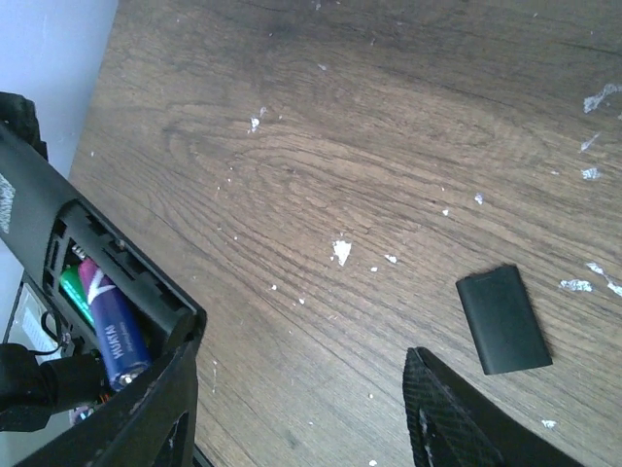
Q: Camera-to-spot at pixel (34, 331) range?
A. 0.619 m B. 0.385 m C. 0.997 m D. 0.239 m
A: A.
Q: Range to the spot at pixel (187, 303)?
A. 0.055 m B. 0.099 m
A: B.
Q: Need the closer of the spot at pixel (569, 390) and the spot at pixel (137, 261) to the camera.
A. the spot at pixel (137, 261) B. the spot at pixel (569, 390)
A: A.
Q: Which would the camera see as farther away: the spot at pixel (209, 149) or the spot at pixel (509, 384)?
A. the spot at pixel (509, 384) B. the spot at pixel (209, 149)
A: B.
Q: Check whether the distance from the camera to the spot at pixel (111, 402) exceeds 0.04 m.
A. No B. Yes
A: B.
